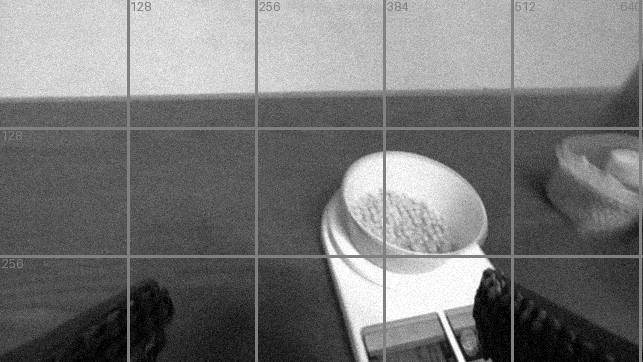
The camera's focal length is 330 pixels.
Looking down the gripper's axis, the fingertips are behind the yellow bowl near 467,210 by 0.180 m.
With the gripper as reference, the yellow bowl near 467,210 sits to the right.
